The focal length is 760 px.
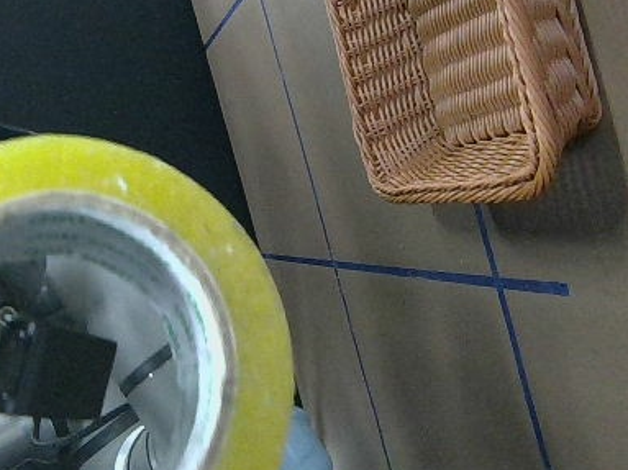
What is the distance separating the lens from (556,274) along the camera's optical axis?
56.8cm

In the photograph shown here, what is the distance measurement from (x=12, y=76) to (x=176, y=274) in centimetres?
115.8

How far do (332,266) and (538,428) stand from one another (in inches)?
17.30

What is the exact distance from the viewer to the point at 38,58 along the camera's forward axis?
1303 mm

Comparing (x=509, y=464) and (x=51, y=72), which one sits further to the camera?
(x=51, y=72)

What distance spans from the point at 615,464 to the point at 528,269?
148 mm

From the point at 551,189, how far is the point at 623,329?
0.336ft

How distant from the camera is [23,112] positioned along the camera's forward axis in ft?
4.254

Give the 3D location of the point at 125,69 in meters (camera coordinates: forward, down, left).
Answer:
(1.350, -0.303, 0.345)

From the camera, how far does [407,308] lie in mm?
842

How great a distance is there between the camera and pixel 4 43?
128.3 cm

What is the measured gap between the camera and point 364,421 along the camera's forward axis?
1.104 meters

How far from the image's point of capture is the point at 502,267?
2.076 feet

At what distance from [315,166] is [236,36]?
0.304 meters

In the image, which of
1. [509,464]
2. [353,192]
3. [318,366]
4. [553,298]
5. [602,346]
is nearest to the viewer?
[602,346]

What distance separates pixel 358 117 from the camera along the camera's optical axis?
637mm

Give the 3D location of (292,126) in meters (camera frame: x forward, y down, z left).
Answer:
(1.034, -0.149, 0.029)

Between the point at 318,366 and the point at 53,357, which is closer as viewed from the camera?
the point at 53,357

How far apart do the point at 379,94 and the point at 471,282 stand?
18.9cm

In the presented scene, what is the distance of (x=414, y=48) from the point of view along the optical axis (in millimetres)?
624

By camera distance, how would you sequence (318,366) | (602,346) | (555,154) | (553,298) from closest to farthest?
(555,154) < (602,346) < (553,298) < (318,366)

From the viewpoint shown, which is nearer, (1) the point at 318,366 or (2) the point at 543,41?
(2) the point at 543,41

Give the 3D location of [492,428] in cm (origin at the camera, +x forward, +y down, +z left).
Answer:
(73.8, 17.9, -16.5)
